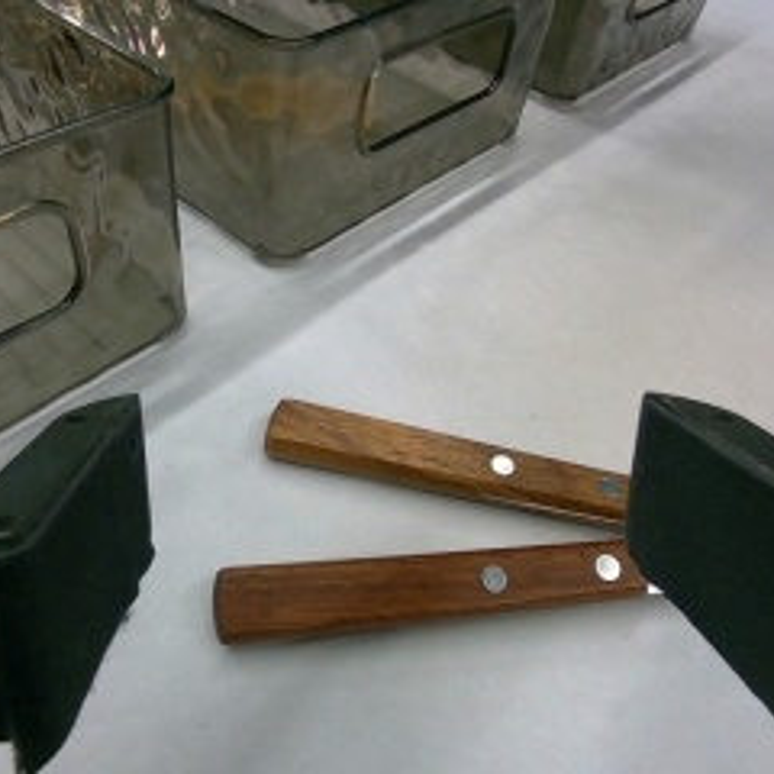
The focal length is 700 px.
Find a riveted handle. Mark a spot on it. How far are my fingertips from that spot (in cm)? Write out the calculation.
Where the fingertips would meet: at (391, 434), depth ≈ 11.4 cm
Riveted handle: at (330, 440), depth ≈ 18.2 cm
Ahead = object depth - fingertip depth = 18.2 - 11.4 = 6.8 cm
Right of the fingertips ≈ -1.0 cm
Down from the fingertips ≈ 0.6 cm
Total distance = √(ahead² + right² + down²) = √(6.8² + (-1.0)² + 0.6²) = 6.9 cm
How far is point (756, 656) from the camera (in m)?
0.077
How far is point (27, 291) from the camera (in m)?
0.218
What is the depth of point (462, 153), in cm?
28.7
